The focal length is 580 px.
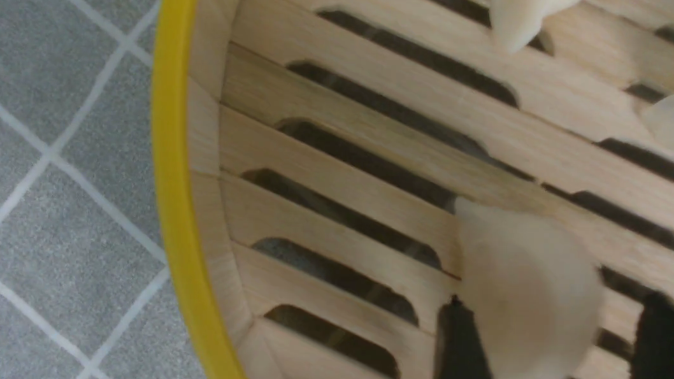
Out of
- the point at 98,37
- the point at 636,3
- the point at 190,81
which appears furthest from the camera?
the point at 98,37

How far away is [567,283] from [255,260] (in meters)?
0.070

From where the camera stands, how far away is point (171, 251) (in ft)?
0.326

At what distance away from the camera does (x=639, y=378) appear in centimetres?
10.7

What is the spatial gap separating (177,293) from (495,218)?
0.234 ft

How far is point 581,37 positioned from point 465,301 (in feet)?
0.220

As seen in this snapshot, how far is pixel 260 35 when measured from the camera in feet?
0.451

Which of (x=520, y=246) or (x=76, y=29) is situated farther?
(x=76, y=29)

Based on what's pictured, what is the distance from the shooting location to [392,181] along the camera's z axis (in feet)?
0.455

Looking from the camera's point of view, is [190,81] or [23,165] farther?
[23,165]

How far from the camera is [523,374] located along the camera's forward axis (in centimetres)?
12.6

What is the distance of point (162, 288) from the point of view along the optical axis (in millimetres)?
165

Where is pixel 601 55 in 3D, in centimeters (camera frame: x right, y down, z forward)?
(6.1, -3.1, 13.7)

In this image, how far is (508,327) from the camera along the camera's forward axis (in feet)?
0.416

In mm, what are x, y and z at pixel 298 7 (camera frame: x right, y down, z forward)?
(-9, -42, 137)

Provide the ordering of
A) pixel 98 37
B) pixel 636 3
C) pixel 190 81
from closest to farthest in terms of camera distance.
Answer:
pixel 190 81 → pixel 636 3 → pixel 98 37

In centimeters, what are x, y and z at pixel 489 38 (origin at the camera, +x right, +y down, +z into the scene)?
(3.5, -3.5, 13.7)

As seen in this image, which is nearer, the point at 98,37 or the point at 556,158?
the point at 556,158

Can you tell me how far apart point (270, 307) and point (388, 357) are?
3.1 centimetres

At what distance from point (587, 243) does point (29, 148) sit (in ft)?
0.498

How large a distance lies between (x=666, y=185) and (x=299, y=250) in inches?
3.43

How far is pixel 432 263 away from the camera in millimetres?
137

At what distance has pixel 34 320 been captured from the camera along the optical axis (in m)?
0.166
